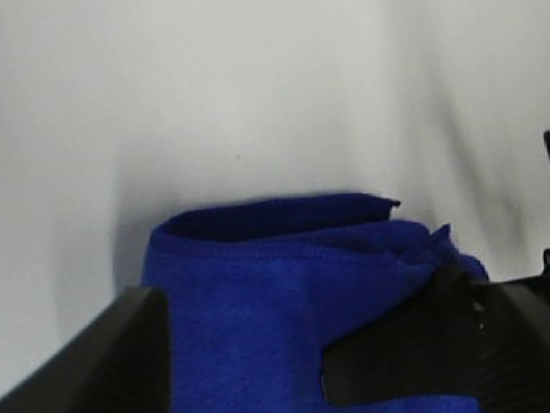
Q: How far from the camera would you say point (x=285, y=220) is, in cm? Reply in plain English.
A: By my estimate, point (x=285, y=220) is 33.9 centimetres from the camera.
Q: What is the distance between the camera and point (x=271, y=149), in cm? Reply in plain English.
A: From where the picture was taken, point (x=271, y=149) is about 34.1 centimetres away.
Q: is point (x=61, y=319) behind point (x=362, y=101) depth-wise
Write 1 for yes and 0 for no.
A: 0
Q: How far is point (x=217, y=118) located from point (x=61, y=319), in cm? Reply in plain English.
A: The estimated distance from point (x=61, y=319) to point (x=217, y=118) is 10.2 centimetres.
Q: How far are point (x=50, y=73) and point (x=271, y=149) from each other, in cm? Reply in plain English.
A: The segment joining point (x=50, y=73) and point (x=271, y=149) has a length of 9.9 centimetres.
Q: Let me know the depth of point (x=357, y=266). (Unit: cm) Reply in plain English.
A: Point (x=357, y=266) is at a depth of 29.4 centimetres.
